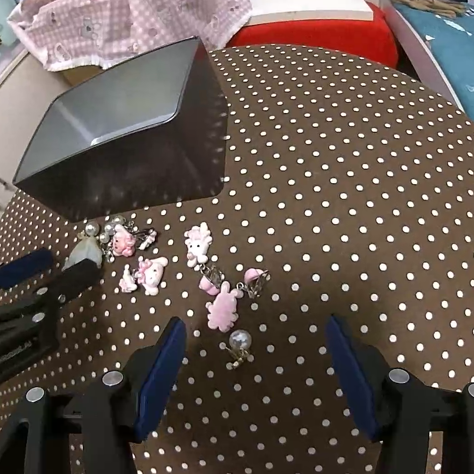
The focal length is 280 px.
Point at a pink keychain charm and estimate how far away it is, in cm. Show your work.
Pixel: (223, 316)
Edges: (210, 328), (237, 288)
Size in pixels = √((237 − 210)² + (328 − 288)²) = 48 px
Physical size ≈ 2.6 cm
Depth = focal length × physical size / size in pixels = 280 × 2.6 / 48 = 15.2 cm
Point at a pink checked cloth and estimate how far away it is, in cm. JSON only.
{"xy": [109, 32], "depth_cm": 51.1}
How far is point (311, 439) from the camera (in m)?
0.119
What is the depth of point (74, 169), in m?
0.140
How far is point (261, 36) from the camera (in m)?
0.916
